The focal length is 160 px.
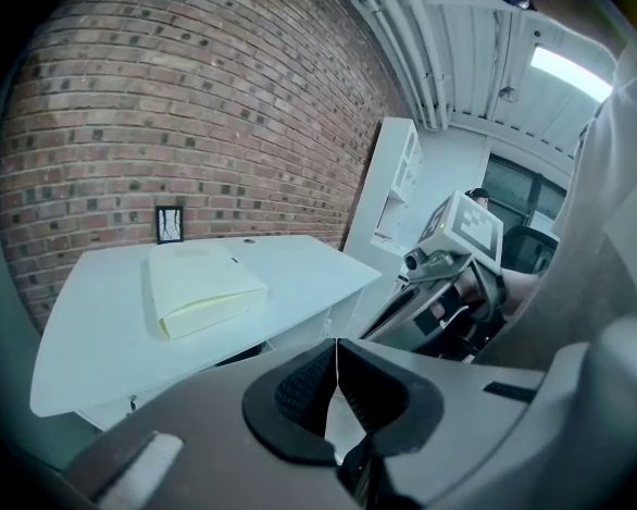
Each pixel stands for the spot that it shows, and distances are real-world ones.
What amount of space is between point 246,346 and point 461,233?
1.250ft

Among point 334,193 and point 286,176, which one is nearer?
point 286,176

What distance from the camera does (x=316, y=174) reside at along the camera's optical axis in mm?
1045

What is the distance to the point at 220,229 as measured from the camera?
74.5 centimetres

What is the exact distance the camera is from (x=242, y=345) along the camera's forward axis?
0.962ft

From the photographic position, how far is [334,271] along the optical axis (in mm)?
728

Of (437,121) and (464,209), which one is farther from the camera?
(437,121)

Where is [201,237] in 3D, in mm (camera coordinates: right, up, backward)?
(-544, 82, -687)

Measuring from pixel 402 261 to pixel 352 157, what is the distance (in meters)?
0.954

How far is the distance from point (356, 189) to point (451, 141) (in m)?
1.819

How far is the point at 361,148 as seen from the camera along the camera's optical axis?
4.078ft

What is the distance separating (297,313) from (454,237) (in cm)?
39.7

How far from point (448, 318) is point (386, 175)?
143.1cm

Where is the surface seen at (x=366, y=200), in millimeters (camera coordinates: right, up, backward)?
(426, 489, -1393)

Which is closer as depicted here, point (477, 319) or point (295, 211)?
point (477, 319)

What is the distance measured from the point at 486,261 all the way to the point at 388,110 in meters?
1.948

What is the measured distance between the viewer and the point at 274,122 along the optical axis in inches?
26.90

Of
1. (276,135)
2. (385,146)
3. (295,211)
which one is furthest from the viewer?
(385,146)

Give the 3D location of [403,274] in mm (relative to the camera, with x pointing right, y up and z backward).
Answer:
(732, -168, -1302)

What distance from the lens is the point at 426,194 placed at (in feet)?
6.389

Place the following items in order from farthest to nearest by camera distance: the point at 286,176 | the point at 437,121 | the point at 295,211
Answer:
the point at 437,121
the point at 295,211
the point at 286,176

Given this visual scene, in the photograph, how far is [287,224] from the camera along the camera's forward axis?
104.9 cm

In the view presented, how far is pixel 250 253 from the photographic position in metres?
0.684
